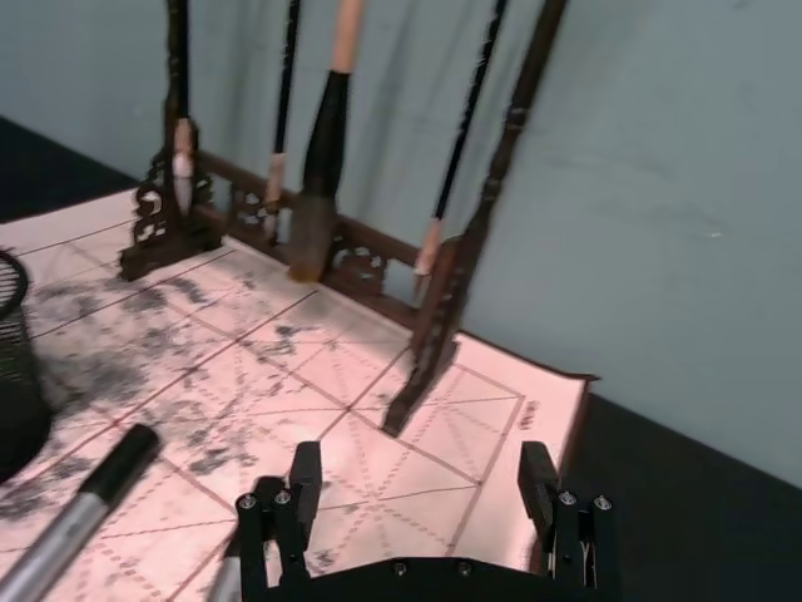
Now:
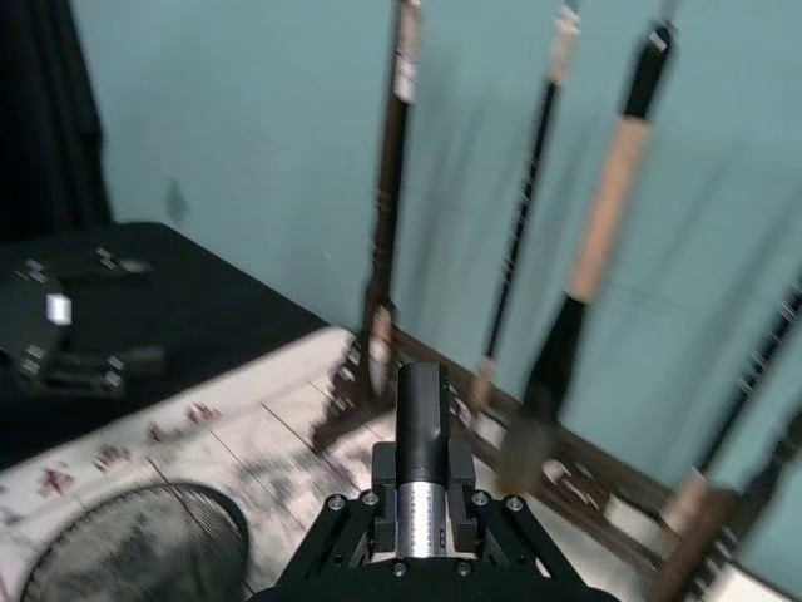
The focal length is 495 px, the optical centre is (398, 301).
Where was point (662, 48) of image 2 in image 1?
out of view
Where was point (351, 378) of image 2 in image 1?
[156, 199]
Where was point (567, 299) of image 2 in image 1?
[330, 73]
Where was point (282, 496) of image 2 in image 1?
[85, 308]
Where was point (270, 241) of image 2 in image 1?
[74, 97]
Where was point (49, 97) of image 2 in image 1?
out of view
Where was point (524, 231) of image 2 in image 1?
[298, 15]
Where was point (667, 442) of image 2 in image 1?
hidden
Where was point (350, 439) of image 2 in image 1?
[162, 269]
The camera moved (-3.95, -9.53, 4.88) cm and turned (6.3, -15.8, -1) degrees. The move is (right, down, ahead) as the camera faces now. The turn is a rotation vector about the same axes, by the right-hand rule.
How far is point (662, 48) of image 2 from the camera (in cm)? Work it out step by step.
In image 1: out of view, so can't triangulate
Depth by eye ≈ 18.1 cm
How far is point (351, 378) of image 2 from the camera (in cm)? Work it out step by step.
In image 1: (156, 199)
Lens distortion: small
Corrected for the turn = (156, 199) rotated by (-6.3, 15.8, 1) degrees = (312, 259)
Shift in y = 259 − 378 = -119 px
Pixels from centre = 259 − 301 = -42 px
Depth = (focal length × move down − pixels from centre × move ahead) / shift = (495 × (-9.53) − (-42) × 4.88) / (-119) = (-4717.35 − (-204.96)) / (-119) = -4512.39 / (-119) = 37.9 cm
